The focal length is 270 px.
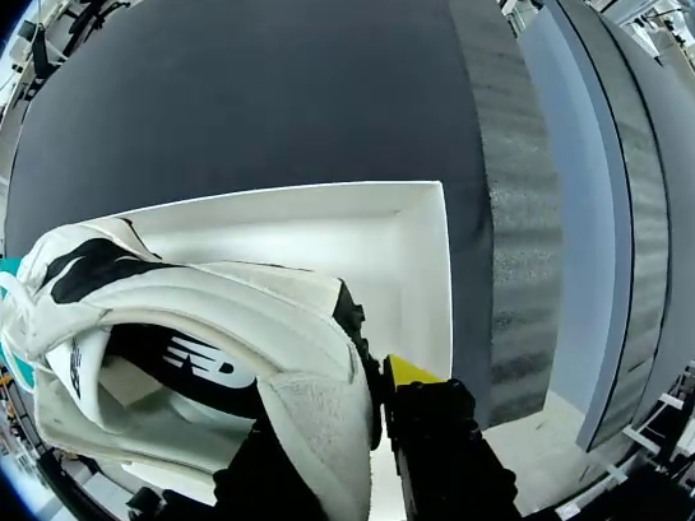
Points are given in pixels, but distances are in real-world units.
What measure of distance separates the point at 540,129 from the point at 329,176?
0.313 metres

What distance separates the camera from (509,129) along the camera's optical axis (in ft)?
0.931

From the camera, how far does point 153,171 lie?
29.4 cm

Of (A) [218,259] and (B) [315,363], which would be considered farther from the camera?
(A) [218,259]

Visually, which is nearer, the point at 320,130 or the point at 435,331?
the point at 435,331

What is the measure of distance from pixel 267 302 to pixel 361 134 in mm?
261

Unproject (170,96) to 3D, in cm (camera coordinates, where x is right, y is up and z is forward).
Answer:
(-27.9, 24.8, 28.9)

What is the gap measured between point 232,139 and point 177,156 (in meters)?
0.088

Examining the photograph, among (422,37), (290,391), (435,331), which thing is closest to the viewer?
(290,391)

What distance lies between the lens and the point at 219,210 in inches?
7.81

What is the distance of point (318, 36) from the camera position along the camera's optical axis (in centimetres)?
28.3

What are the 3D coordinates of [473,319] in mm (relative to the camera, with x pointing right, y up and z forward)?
(152, -72, 297)

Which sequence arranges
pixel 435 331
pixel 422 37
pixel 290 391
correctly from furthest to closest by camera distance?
1. pixel 422 37
2. pixel 435 331
3. pixel 290 391

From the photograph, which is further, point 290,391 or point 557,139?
point 557,139

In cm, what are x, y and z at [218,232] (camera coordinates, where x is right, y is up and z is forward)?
(-15.5, 3.3, 29.6)

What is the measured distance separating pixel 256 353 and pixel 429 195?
0.129 m

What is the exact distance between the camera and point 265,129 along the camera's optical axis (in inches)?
11.41

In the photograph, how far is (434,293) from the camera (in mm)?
157

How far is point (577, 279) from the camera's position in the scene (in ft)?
0.991

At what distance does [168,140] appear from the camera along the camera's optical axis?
292 millimetres

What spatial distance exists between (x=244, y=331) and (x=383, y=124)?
29.0 cm

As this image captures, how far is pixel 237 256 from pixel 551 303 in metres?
0.417

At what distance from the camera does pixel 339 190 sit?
6.31 inches
